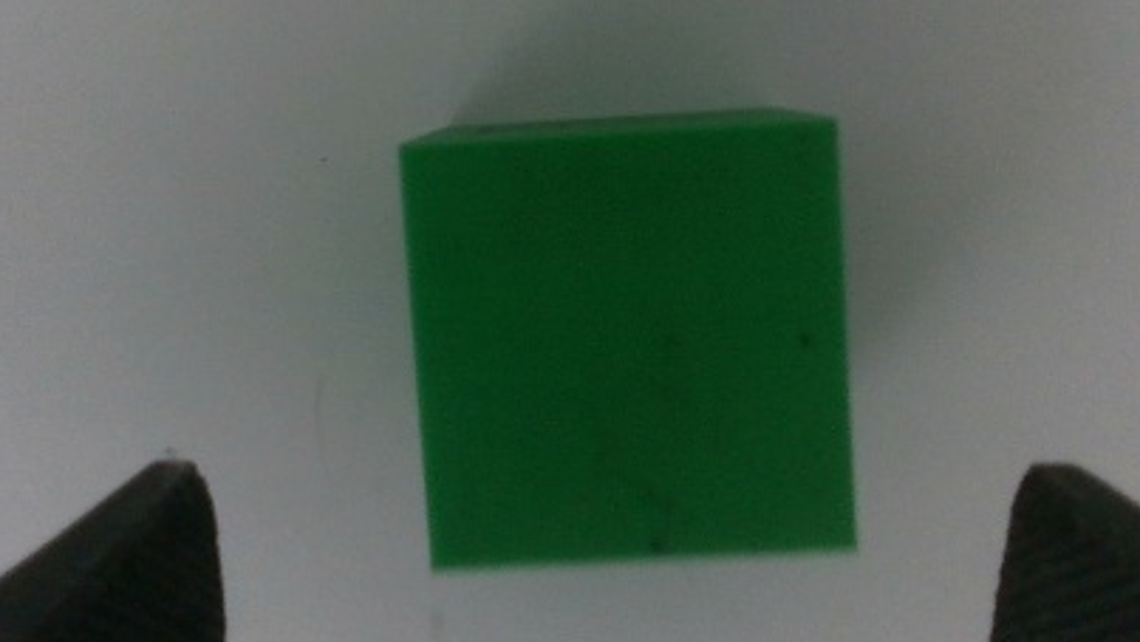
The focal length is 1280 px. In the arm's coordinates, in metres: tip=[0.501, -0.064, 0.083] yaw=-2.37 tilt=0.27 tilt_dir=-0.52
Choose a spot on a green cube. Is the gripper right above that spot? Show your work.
Green cube: pixel (629, 343)
Going straight down, the gripper lands at: (614, 473)
Gap right in the image ≈ 0.001 m
Gap up in the image ≈ 0.016 m
Image right, in the arm's axes = (cos(yaw), sin(yaw)) = (cos(-2.37), sin(-2.37)) = (-0.717, -0.697)
Image up, in the arm's axes = (-sin(yaw), cos(yaw)) = (0.697, -0.717)
Move = gap right * image right + gap up * image up = 0.001 * (-0.717, -0.697) + 0.016 * (0.697, -0.717) = (0.010, -0.012) m
New position = tip + move = (0.501, -0.064) + (0.010, -0.012) = (0.511, -0.076) m
Length of the move = sqrt(0.010^2 + (-0.012)^2) = 0.016 m
Lined up (within 0.02 m)? 0.016 < 0.02, so yes
